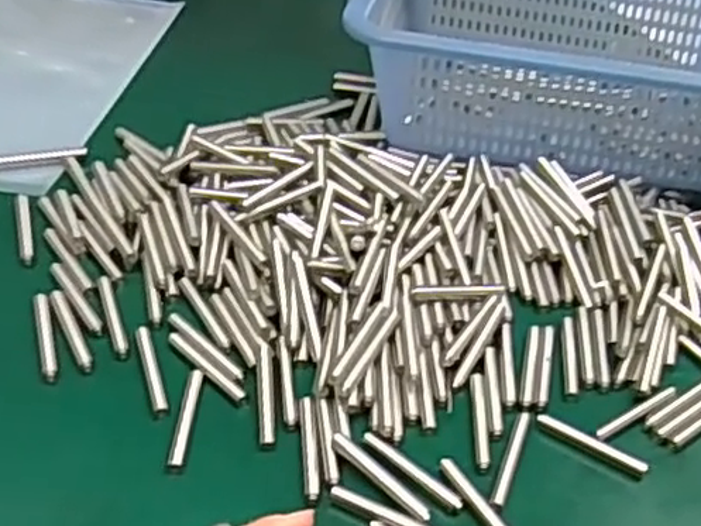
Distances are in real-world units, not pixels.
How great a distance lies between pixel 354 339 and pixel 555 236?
0.515 ft

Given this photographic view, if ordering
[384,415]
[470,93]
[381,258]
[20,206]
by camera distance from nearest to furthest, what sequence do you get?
1. [384,415]
2. [381,258]
3. [20,206]
4. [470,93]

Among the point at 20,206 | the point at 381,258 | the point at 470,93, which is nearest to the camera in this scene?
the point at 381,258

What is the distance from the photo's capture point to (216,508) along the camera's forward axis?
41.3 centimetres

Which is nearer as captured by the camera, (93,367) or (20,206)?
(93,367)

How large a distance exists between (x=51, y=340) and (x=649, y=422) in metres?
0.308

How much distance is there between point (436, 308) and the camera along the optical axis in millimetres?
499

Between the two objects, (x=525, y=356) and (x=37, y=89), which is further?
(x=37, y=89)

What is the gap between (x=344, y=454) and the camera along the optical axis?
42.6 centimetres

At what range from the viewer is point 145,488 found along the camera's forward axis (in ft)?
1.379

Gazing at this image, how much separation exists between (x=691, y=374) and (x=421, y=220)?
0.592 ft

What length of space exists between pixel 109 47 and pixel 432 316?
379 millimetres

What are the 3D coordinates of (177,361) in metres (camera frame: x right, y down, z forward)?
(-0.087, 0.050, 0.472)

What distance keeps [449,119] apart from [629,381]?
26.4 cm

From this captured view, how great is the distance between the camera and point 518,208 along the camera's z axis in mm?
558

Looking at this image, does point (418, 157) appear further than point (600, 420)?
Yes

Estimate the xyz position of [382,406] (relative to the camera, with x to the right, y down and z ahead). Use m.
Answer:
(0.016, 0.071, 0.448)

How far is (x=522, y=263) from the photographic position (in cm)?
53.7

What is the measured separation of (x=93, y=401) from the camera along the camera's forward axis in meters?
0.459

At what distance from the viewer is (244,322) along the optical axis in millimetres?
491

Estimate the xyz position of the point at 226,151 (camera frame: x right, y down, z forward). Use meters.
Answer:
(-0.078, -0.071, 0.591)

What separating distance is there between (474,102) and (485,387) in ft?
0.876

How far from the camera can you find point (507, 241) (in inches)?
21.52
